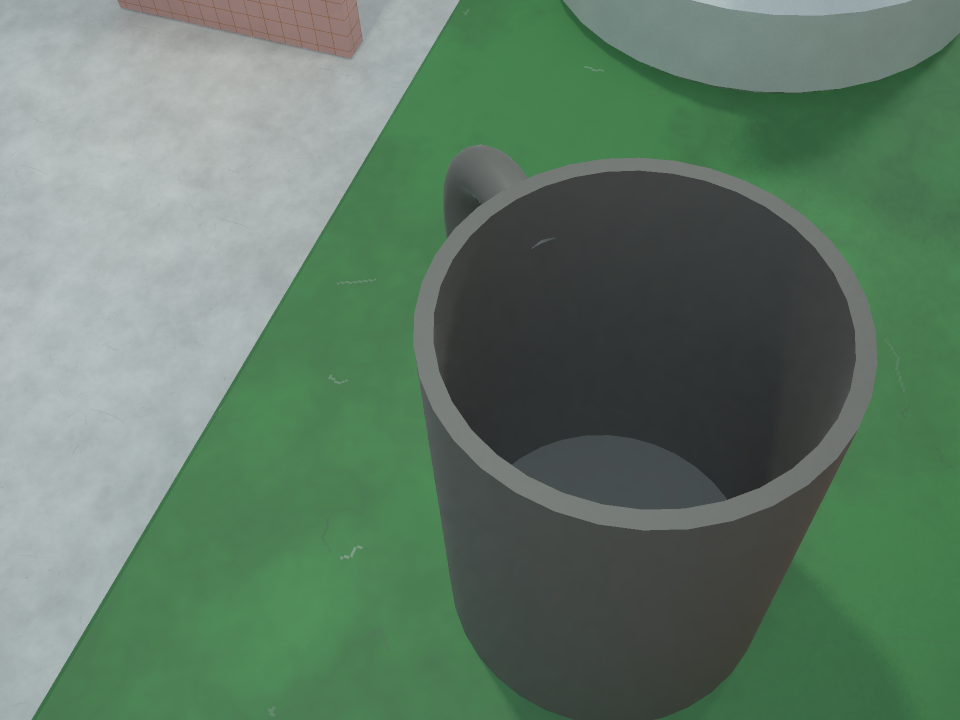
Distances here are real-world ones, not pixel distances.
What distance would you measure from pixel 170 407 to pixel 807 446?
119.7 cm

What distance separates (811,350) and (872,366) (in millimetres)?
24

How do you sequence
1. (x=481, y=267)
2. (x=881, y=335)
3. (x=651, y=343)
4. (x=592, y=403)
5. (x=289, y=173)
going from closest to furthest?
(x=481, y=267), (x=651, y=343), (x=592, y=403), (x=881, y=335), (x=289, y=173)

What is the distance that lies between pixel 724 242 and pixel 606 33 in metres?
0.162

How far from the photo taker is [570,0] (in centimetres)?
33.2

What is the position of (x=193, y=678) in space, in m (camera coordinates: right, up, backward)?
(-0.060, -0.067, -0.221)

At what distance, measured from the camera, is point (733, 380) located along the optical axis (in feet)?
0.677

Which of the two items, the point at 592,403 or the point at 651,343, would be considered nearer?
the point at 651,343

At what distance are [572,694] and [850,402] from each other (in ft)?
0.279

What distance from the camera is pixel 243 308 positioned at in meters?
1.377

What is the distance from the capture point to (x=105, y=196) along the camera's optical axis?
150.2 cm

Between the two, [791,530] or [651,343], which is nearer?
[791,530]

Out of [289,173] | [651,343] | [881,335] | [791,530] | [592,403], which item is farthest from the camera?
[289,173]

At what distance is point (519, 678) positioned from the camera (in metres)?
0.207

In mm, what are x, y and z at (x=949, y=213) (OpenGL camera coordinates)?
(127, 40, -285)

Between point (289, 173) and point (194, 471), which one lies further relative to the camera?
point (289, 173)

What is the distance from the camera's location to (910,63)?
0.311 meters

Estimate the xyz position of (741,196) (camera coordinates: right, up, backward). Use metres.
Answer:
(0.042, 0.027, -0.171)

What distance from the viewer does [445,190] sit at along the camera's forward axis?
0.704 ft

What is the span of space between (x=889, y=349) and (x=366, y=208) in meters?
0.143

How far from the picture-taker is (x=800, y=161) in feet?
0.979

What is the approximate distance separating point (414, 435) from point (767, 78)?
0.150 meters

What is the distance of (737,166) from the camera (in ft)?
0.979
